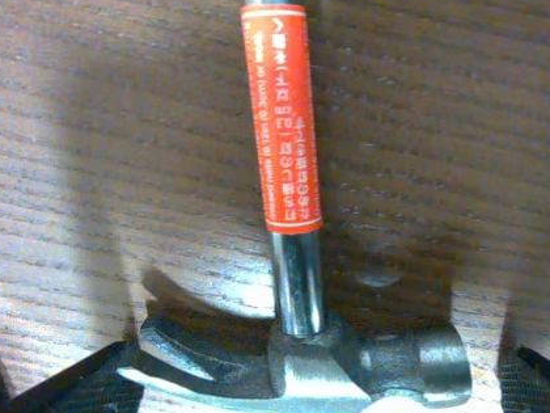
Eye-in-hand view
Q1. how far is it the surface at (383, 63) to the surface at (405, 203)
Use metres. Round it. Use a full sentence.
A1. Measured in 3D, the distance from the surface at (383, 63) to the surface at (405, 203) is 0.03 meters.

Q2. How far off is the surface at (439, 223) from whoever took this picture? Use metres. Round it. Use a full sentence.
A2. The surface at (439, 223) is at a depth of 0.08 meters.

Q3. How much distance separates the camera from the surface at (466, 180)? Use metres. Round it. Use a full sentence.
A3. The surface at (466, 180) has a depth from the camera of 0.08 meters.

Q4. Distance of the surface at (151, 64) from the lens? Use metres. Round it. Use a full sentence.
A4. The range from the camera to the surface at (151, 64) is 0.08 meters.

